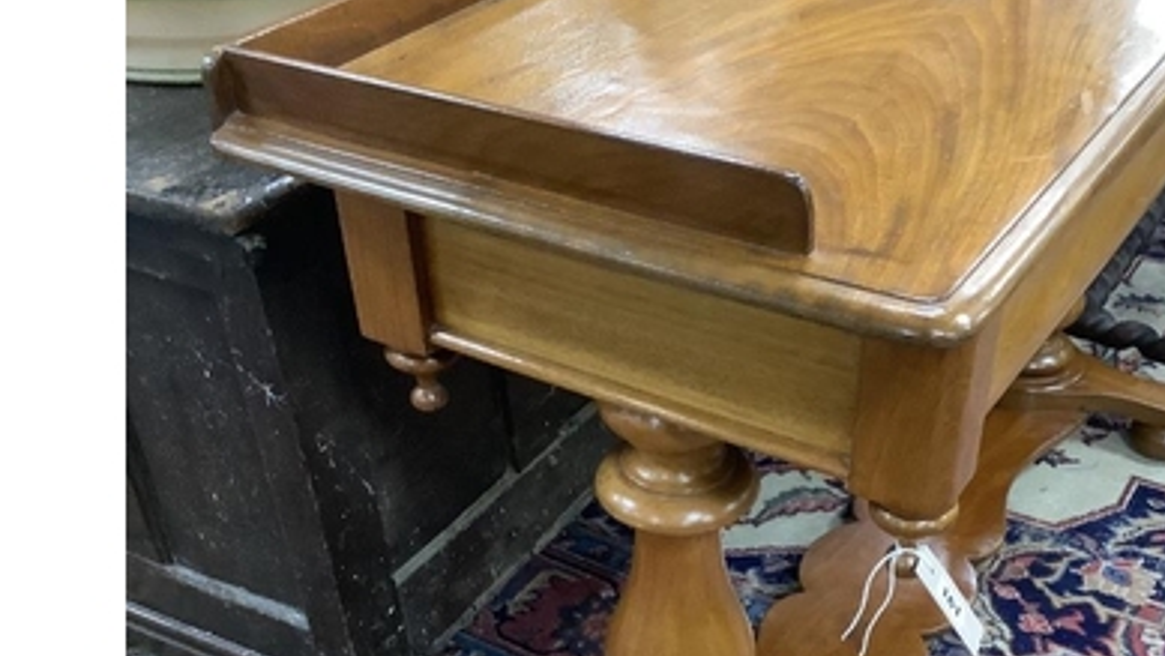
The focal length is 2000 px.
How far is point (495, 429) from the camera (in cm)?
196.7
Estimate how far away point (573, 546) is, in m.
2.275
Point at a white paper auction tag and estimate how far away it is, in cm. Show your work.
Pixel: (950, 597)
Opposite edges: (917, 549), (977, 654)
Span in pixels = sqrt((977 - 917)^2 + (654 - 549)^2) = 121 px
Physical span ≈ 9.3 cm
Depth = focal length * physical span / span in pixels = 2000 * 9.3 / 121 = 153.7 cm
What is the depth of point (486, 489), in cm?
198.1
